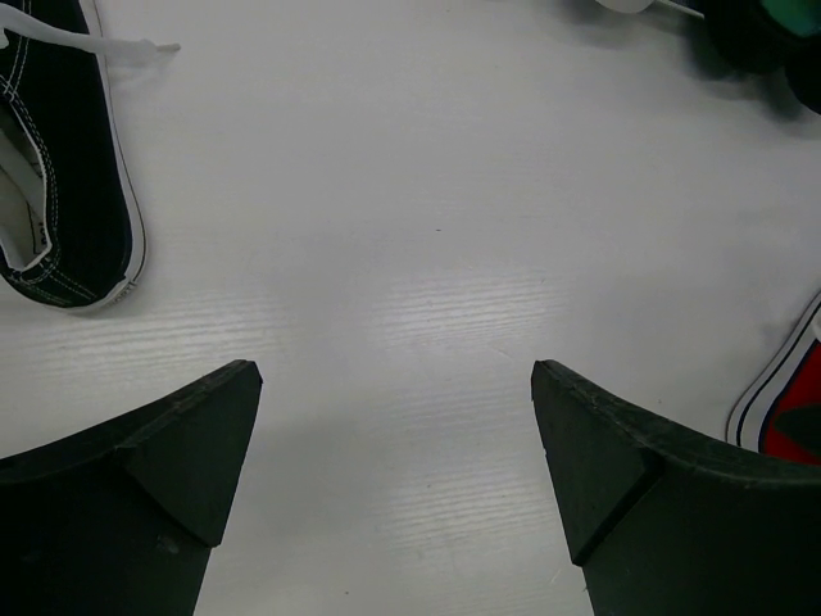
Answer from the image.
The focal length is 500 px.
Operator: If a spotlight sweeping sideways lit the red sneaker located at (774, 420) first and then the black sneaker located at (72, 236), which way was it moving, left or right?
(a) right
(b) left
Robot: b
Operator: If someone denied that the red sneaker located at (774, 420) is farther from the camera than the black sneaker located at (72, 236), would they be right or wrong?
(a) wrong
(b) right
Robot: a
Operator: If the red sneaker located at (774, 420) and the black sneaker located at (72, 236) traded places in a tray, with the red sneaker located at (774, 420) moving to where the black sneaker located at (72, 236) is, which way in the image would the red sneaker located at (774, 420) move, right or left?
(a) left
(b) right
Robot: a
